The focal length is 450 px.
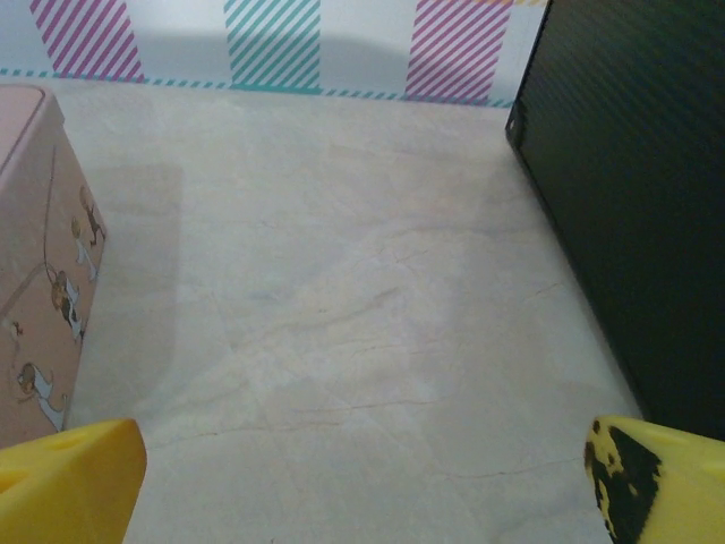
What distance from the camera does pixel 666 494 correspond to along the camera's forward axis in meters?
0.07

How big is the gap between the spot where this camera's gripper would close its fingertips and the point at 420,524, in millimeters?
98

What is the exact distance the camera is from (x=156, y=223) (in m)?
0.28

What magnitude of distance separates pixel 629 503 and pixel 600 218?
7.15 inches

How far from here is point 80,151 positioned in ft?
1.07

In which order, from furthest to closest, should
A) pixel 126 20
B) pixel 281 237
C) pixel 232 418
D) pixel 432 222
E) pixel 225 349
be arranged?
pixel 126 20, pixel 432 222, pixel 281 237, pixel 225 349, pixel 232 418

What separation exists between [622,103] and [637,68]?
0.02 meters

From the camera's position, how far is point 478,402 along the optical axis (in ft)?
0.67

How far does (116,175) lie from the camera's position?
30.9 centimetres

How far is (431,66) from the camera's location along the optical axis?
17.39 inches

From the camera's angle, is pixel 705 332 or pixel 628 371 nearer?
pixel 705 332

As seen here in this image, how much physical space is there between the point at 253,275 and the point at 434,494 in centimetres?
14.6

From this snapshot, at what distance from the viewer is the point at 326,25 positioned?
0.41 metres

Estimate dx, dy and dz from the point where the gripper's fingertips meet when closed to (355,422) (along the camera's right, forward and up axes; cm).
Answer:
(-0.2, 10.2, -3.0)

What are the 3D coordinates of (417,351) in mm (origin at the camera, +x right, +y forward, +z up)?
(30, 223, -39)

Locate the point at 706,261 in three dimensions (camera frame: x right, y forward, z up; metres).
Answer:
(0.128, 0.161, 0.005)

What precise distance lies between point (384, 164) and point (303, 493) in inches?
9.57

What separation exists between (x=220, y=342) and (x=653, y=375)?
19.6cm

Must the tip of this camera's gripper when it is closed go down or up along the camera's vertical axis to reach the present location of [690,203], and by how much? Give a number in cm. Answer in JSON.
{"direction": "up", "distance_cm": 6.2}

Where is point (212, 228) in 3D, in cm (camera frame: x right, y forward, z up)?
(-9.0, 27.8, 2.8)

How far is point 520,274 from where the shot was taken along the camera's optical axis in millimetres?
268

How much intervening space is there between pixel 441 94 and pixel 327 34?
129mm

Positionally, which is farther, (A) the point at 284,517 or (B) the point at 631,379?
(B) the point at 631,379

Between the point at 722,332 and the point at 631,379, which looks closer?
the point at 722,332

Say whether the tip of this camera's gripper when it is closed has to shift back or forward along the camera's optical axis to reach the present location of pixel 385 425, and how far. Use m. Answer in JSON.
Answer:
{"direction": "forward", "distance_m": 0.102}

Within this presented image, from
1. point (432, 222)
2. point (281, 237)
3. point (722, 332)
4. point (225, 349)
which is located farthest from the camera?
point (432, 222)

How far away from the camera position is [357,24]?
1.358ft
